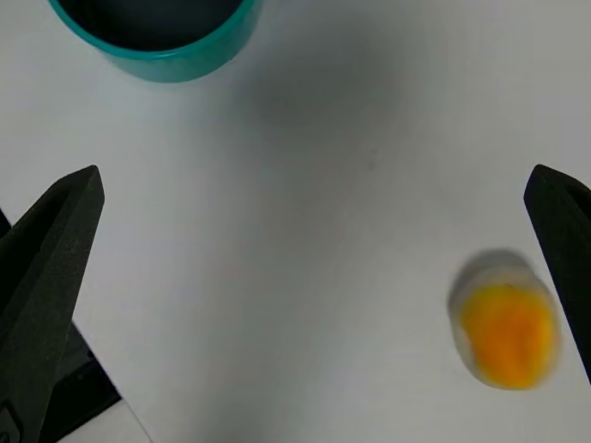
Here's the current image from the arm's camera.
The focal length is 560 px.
Query: depth of the orange-and-cream bun at [507, 333]
Result: 29.5cm
Query: Quick one: depth of the point at [151, 332]?
Result: 32.7cm
Query: From this vantage point, how far off is the point at [85, 120]?
Result: 32.8cm
Query: Could you estimate how far the point at [531, 265] is from the camera?
Result: 33.9cm
Query: how far is the point at [85, 120] from the point at [151, 332] in real life
Result: 13.3cm
Query: I want to know how far the point at [171, 6] is from the camera.
Result: 32.9cm
